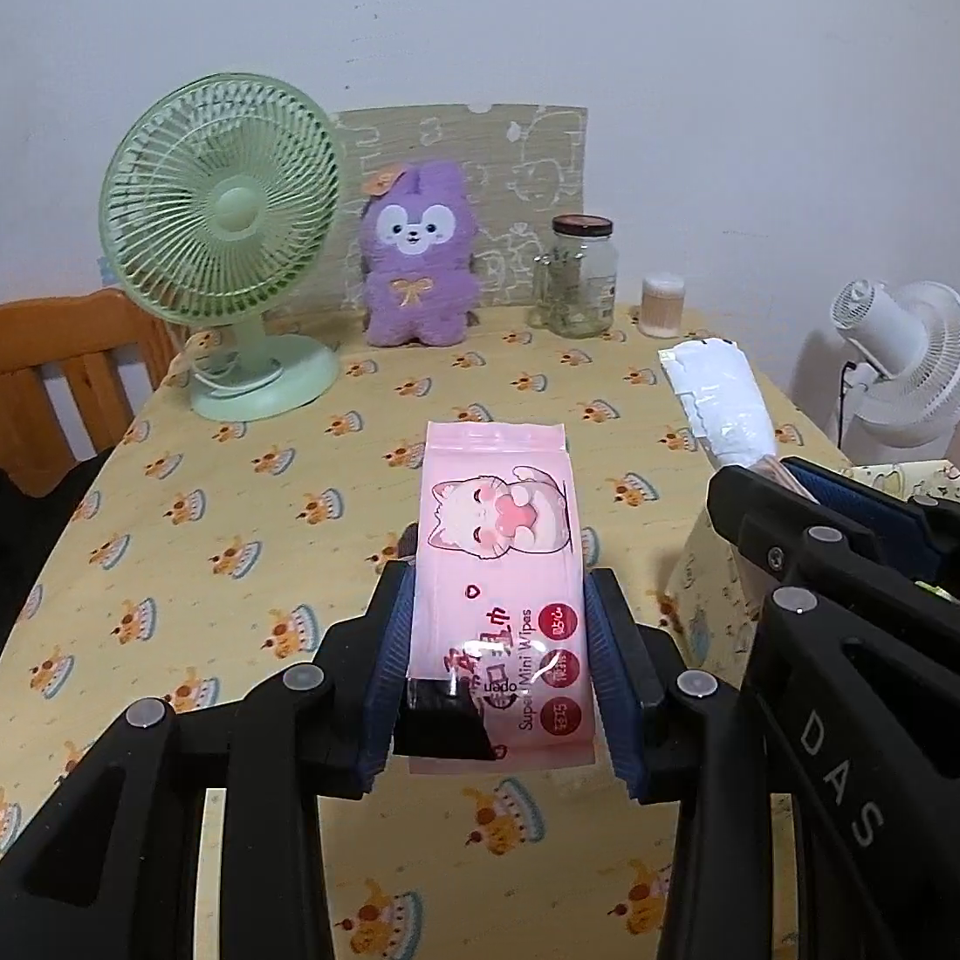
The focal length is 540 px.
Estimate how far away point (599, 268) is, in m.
0.592
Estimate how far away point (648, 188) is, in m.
0.657
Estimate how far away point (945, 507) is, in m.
0.095
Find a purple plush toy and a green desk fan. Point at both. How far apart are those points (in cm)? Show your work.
Purple plush toy: pixel (418, 221), depth ≈ 57.0 cm
Green desk fan: pixel (219, 193), depth ≈ 33.9 cm
Gap in the image plane ≈ 13.7 cm
Depth gap = 57.0 - 33.9 = 23.1 cm
Straight-line distance = √(gap in the image plane² + depth gap²) = √(13.7² + 23.1²) = 26.9 cm
